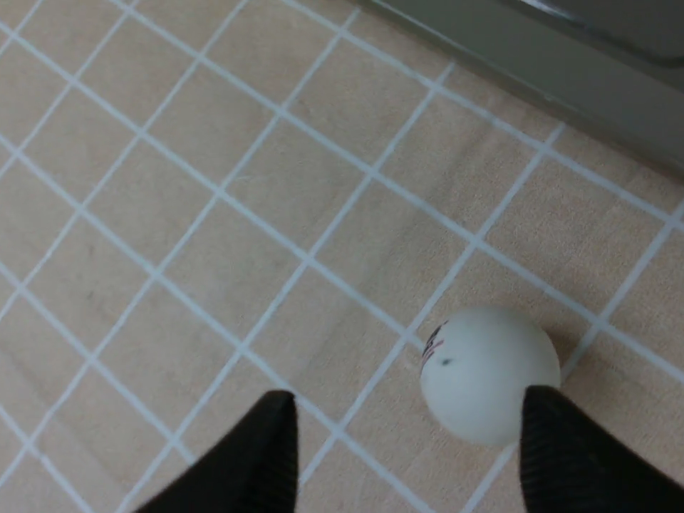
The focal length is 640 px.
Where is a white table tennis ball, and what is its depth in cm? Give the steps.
Pixel: (489, 355)
Edges: (444, 427), (527, 317)
Size in the image = √((527 − 444)² + (427 − 317)²) = 138 px
True size ≈ 3.8 cm
Distance = focal length × true size / size in the image = 640 × 3.8 / 138 = 17.6 cm
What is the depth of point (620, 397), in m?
0.196
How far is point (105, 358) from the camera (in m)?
0.245
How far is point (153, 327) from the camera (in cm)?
24.3
